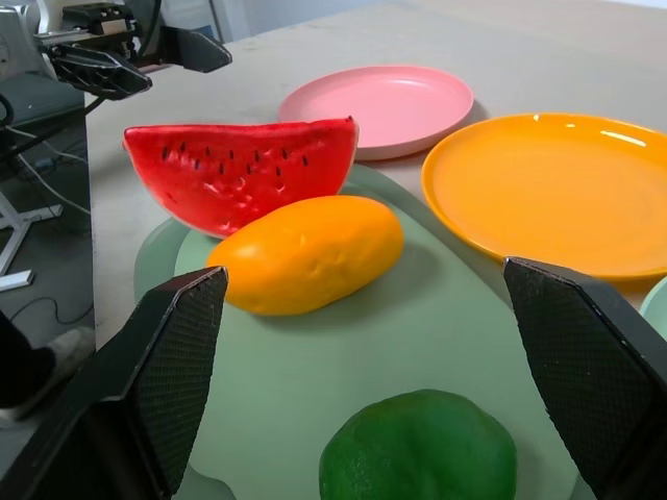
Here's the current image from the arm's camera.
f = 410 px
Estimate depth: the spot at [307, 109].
45.2 cm
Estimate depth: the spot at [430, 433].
13.2 cm
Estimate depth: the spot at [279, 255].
20.5 cm
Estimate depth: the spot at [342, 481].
12.4 cm
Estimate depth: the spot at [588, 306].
7.0 cm
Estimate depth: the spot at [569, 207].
26.7 cm
